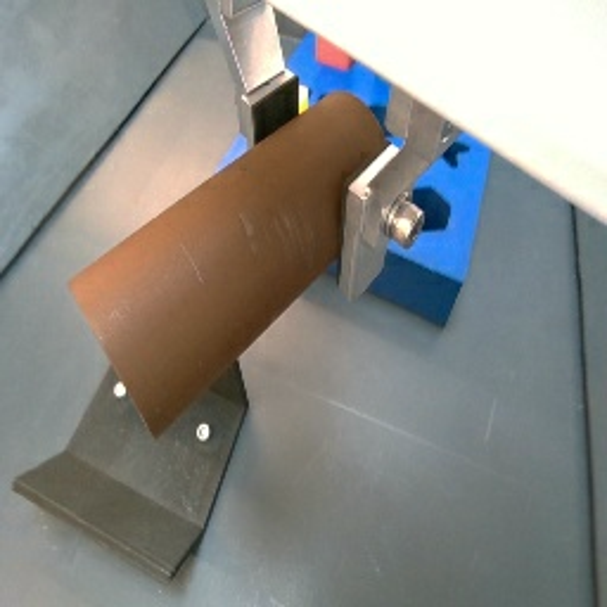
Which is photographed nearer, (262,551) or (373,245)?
(373,245)

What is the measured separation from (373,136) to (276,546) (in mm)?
214

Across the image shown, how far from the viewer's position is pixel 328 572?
24.5 cm

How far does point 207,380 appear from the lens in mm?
103

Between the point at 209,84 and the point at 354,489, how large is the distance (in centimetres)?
42.4

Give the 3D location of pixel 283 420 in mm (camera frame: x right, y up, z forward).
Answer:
(-11, -69, 291)

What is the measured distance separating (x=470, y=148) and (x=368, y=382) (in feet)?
0.647

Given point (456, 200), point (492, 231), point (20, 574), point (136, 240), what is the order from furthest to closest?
1. point (492, 231)
2. point (456, 200)
3. point (20, 574)
4. point (136, 240)

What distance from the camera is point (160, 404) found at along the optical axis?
94mm

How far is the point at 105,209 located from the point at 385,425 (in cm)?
33.0

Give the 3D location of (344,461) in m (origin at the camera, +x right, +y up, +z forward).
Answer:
(0.036, -0.088, 0.276)

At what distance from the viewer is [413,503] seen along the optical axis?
26.2cm

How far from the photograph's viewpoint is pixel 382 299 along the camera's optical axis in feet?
1.107

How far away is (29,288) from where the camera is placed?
0.353 m

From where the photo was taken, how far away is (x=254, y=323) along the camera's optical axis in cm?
10.7

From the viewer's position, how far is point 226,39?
0.118m

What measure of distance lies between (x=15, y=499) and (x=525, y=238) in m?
0.471

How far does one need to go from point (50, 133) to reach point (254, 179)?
40.5 cm

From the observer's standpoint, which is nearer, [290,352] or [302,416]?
[302,416]

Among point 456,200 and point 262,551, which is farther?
point 456,200

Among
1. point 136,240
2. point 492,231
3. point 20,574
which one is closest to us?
point 136,240

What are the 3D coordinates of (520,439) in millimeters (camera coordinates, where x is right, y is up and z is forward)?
(170, -78, 279)

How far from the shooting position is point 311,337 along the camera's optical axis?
322 millimetres
